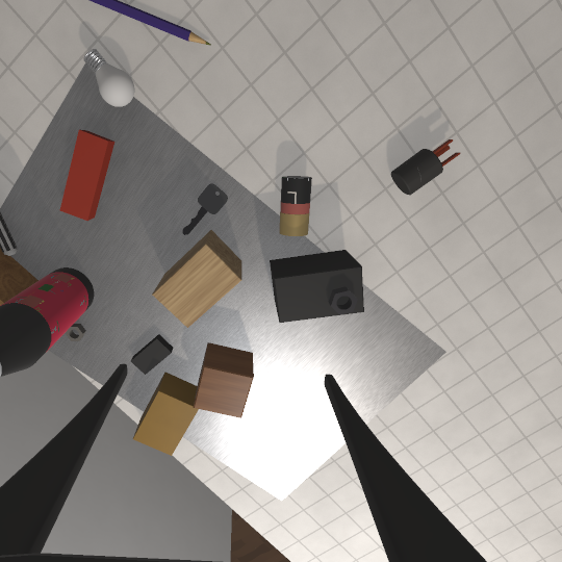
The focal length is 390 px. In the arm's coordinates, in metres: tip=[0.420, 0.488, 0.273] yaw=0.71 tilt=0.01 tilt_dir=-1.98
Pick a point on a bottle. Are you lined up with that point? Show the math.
Bottle: at (19, 332)
Spot straight below the gripper: (235, 241)
Gap right in the image ≈ -0.148 m
Gap up in the image ≈ -0.047 m
Image right, in the arm's axes = (cos(yaw), sin(yaw)) = (cos(0.71), sin(0.71)) = (0.758, 0.652)
Image up, in the arm's axes = (-sin(yaw), cos(yaw)) = (-0.652, 0.758)
Move = gap right · image right + gap up · image up = -0.148 · (0.758, 0.652) + (-0.047) · (-0.652, 0.758) = (-0.082, -0.132) m
New position = tip + move = (0.420, 0.488) + (-0.082, -0.132) = (0.338, 0.356) m
Distance to move = √((-0.082)² + (-0.132)²) = 0.155 m
Lined up (within 0.02 m)? 0.155 ≥ 0.02, so no
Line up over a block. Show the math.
Block: at (199, 279)
Spot straight below the gripper: (235, 241)
Gap right in the image ≈ -0.028 m
Gap up in the image ≈ -0.020 m
Image right, in the arm's axes = (cos(yaw), sin(yaw)) = (cos(0.71), sin(0.71)) = (0.758, 0.652)
Image up, in the arm's axes = (-sin(yaw), cos(yaw)) = (-0.652, 0.758)
Move = gap right · image right + gap up · image up = -0.028 · (0.758, 0.652) + (-0.020) · (-0.652, 0.758) = (-0.008, -0.033) m
New position = tip + move = (0.420, 0.488) + (-0.008, -0.033) = (0.412, 0.455) m
Distance to move = √((-0.008)² + (-0.033)²) = 0.034 m
Already lined up (within 0.02 m)? 0.034 ≥ 0.02, so no
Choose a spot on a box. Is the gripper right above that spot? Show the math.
Box: at (314, 284)
Spot straight below the gripper: (235, 241)
Gap right in the image ≈ 0.068 m
Gap up in the image ≈ -0.020 m
Image right, in the arm's axes = (cos(yaw), sin(yaw)) = (cos(0.71), sin(0.71)) = (0.758, 0.652)
Image up, in the arm's axes = (-sin(yaw), cos(yaw)) = (-0.652, 0.758)
Move = gap right · image right + gap up · image up = 0.068 · (0.758, 0.652) + (-0.020) · (-0.652, 0.758) = (0.065, 0.029) m
New position = tip + move = (0.420, 0.488) + (0.065, 0.029) = (0.485, 0.517) m
Distance to move = √(0.065² + 0.029²) = 0.071 m
Lined up (within 0.02 m)? 0.071 ≥ 0.02, so no
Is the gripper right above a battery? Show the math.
Battery: at (295, 205)
Spot straight below the gripper: (235, 241)
Gap right in the image ≈ 0.049 m
Gap up in the image ≈ 0.041 m
Image right, in the arm's axes = (cos(yaw), sin(yaw)) = (cos(0.71), sin(0.71)) = (0.758, 0.652)
Image up, in the arm's axes = (-sin(yaw), cos(yaw)) = (-0.652, 0.758)
Move = gap right · image right + gap up · image up = 0.049 · (0.758, 0.652) + 0.041 · (-0.652, 0.758) = (0.010, 0.063) m
New position = tip + move = (0.420, 0.488) + (0.010, 0.063) = (0.430, 0.551) m
Distance to move = √(0.010² + 0.063²) = 0.064 m
Lined up (within 0.02 m)? 0.064 ≥ 0.02, so no
